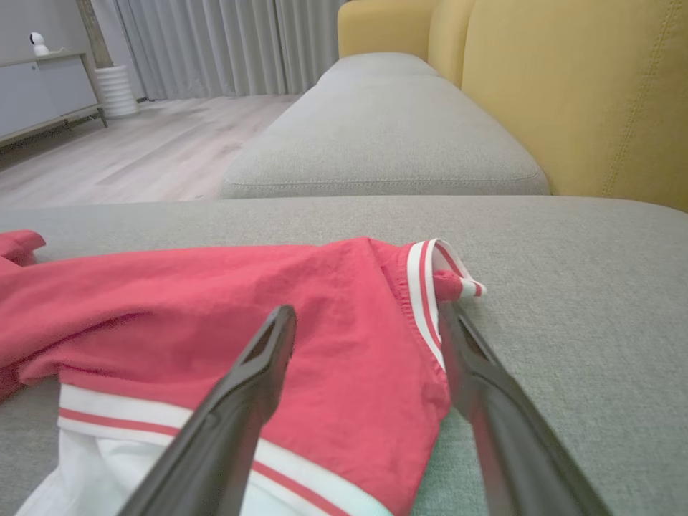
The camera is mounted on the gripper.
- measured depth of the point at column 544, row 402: 16.3 cm
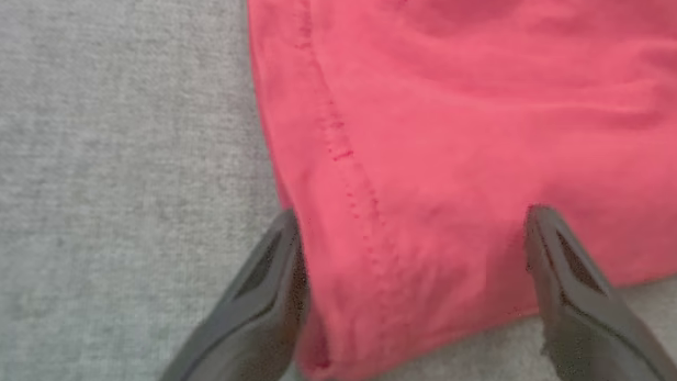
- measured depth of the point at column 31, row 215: 10.7 cm
